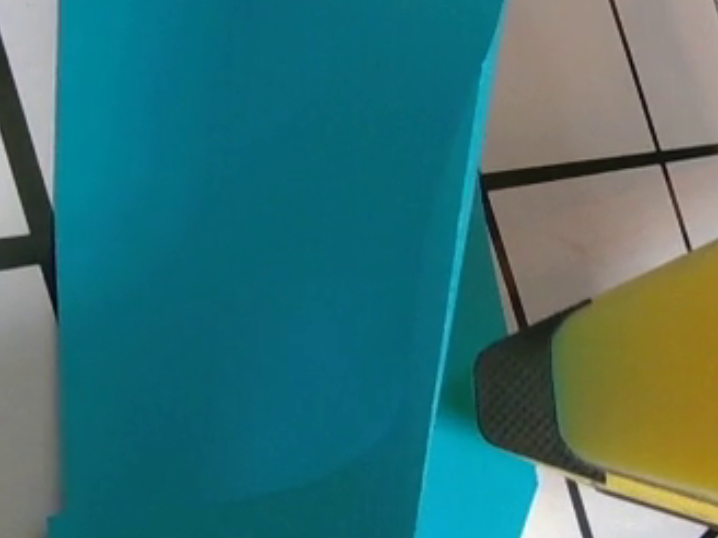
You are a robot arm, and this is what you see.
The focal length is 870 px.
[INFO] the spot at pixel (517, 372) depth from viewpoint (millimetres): 135
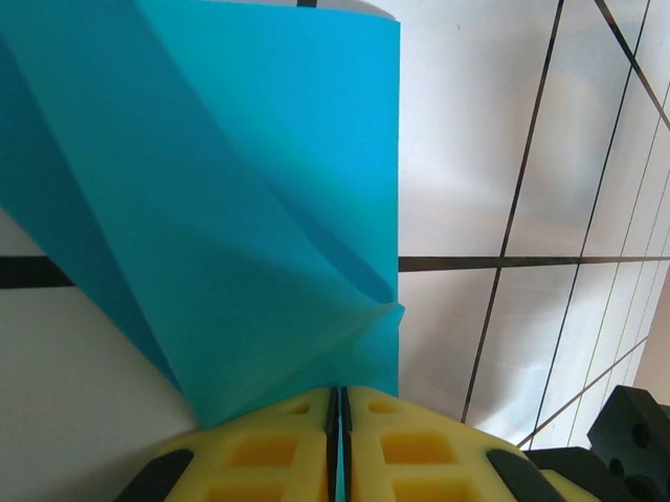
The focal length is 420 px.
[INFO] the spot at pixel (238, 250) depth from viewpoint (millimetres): 67
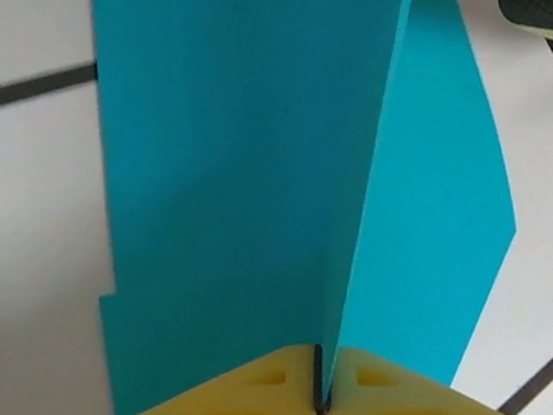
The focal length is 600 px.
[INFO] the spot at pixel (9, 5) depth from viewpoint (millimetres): 110
